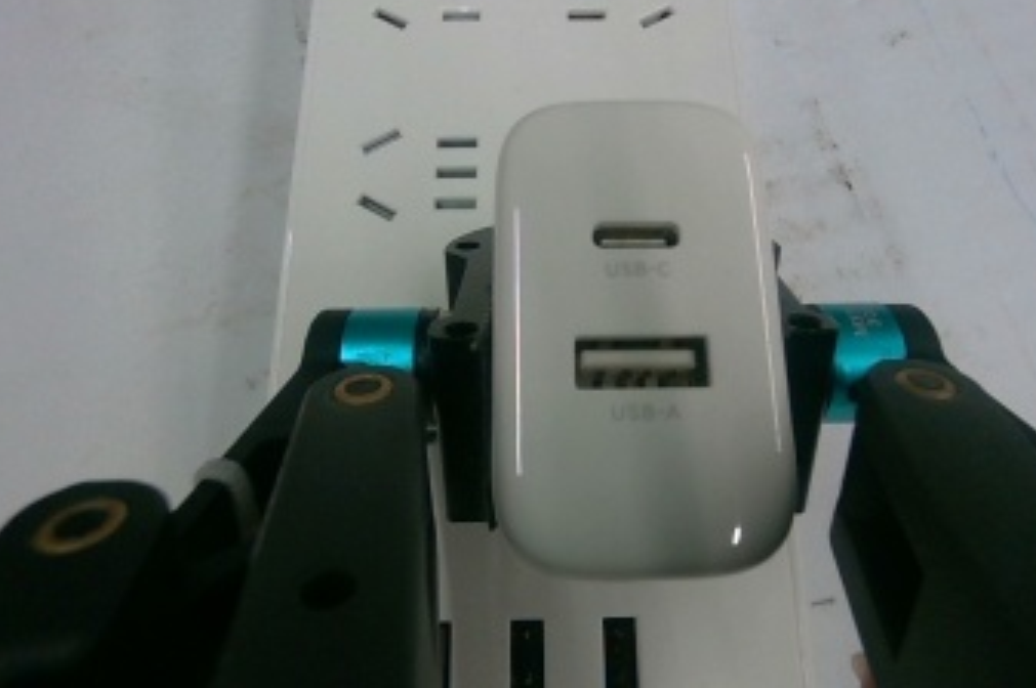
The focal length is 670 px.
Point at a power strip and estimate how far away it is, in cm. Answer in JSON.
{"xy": [468, 38], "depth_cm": 13.3}
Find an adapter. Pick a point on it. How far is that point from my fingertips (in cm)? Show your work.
Where the fingertips would meet: pixel (605, 357), depth ~ 11.2 cm
Adapter: pixel (647, 480), depth ~ 7.1 cm
Forward = object depth - fingertip depth = 7.1 - 11.2 = -4.1 cm
Right of the fingertips ~ 0.1 cm
Down from the fingertips ~ 1.1 cm
Straight-line distance = sqrt(forward**2 + right**2 + down**2) = sqrt((-4.1)**2 + 0.1**2 + 1.1**2) = 4.2 cm
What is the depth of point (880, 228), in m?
0.155
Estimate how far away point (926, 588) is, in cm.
5.9
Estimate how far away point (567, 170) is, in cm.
8.3
